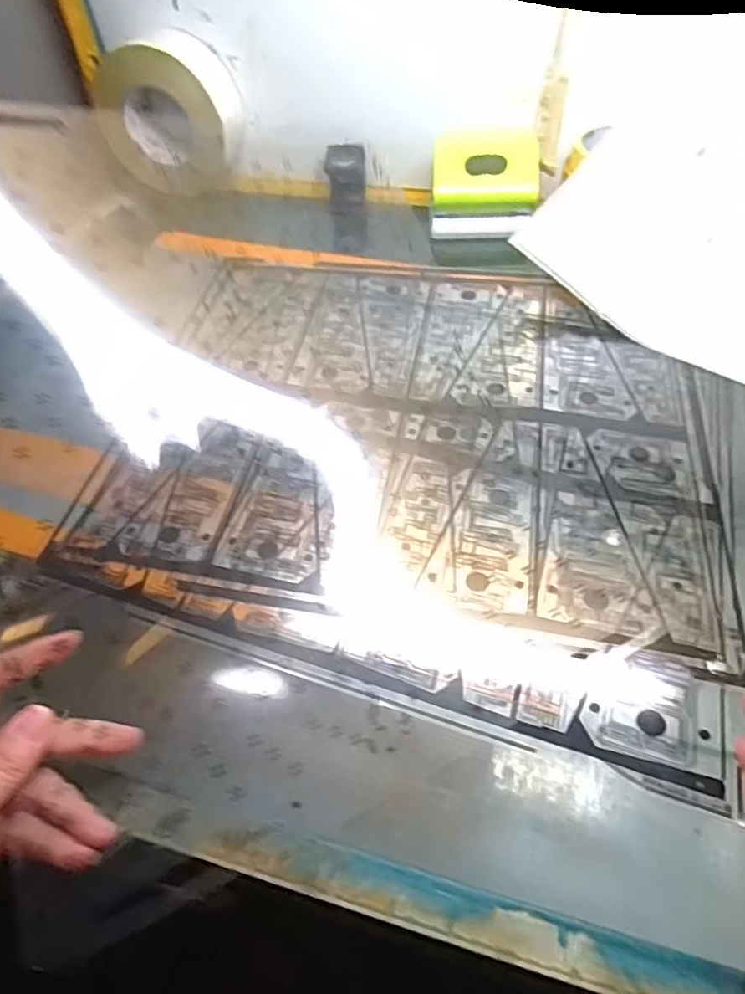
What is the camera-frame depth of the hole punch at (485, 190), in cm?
57.4
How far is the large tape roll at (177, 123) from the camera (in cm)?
64.0
